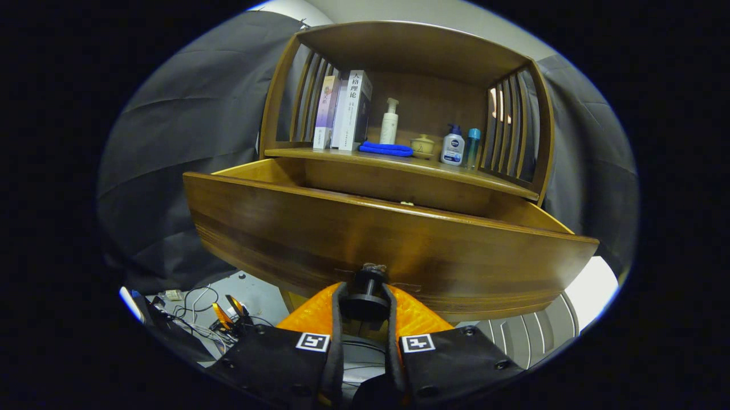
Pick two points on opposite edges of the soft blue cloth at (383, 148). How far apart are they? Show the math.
Actual span: about 13.6 cm
Endpoints: (359, 146), (413, 152)
Span in the image = sqrt((413 - 359)^2 + (152 - 146)^2) = 54 px
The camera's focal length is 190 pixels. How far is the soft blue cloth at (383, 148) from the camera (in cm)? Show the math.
Depth = focal length * actual span / span in the image = 190 * 13.6 / 54 = 47.9 cm
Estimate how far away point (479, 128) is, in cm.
50.0
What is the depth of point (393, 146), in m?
0.45
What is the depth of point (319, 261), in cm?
15.2
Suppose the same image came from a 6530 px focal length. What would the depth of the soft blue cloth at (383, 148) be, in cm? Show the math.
Depth = focal length * actual span / span in the image = 6530 * 13.6 / 54 = 1644.6 cm
